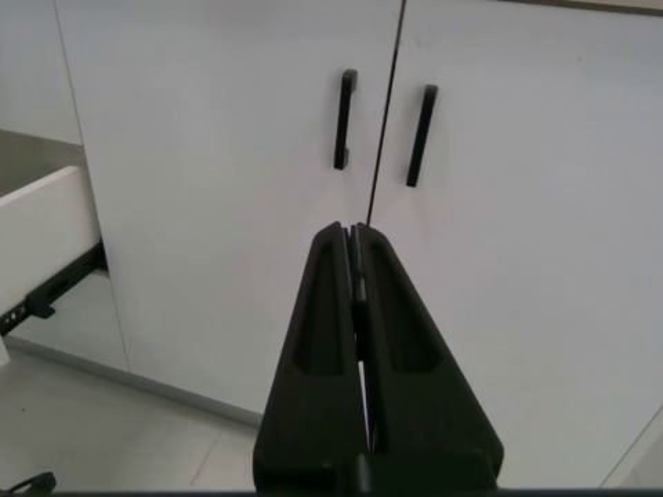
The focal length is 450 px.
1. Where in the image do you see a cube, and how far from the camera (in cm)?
not in view
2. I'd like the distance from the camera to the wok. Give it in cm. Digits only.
can't see any wok
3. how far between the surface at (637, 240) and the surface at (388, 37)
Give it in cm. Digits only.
34.6
